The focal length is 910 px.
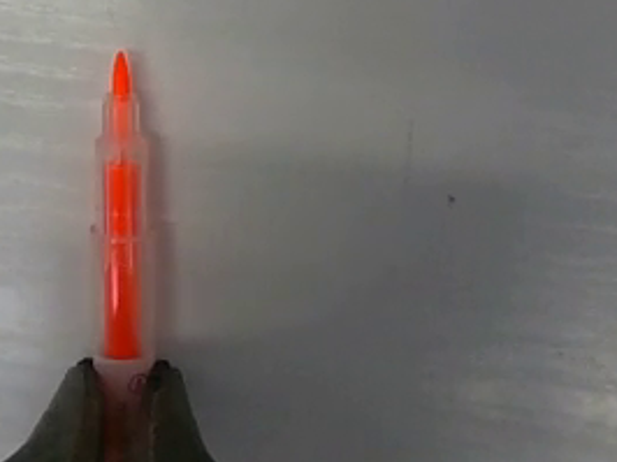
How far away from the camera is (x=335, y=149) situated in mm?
136

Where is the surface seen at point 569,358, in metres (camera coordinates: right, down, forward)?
(0.040, 0.020, 0.150)

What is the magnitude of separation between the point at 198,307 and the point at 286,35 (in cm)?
4.3

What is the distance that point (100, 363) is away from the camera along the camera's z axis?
140mm

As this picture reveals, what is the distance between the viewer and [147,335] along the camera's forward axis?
14.1cm

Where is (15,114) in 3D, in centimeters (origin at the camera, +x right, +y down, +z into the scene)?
(-4.3, -1.7, 13.0)

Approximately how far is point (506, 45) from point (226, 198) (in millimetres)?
45

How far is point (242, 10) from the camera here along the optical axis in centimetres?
12.9

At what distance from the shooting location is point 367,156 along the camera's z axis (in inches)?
5.40

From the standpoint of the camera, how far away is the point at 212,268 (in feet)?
0.46

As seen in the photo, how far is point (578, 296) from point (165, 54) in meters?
0.07

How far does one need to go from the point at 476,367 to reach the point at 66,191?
0.07 metres

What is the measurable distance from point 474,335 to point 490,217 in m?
0.02

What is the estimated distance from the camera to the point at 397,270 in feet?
0.47

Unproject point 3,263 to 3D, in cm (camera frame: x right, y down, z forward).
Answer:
(-4.7, 0.5, 13.7)

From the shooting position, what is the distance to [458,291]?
0.475 feet

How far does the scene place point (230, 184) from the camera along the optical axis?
0.14 meters

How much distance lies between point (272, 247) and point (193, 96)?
26 mm
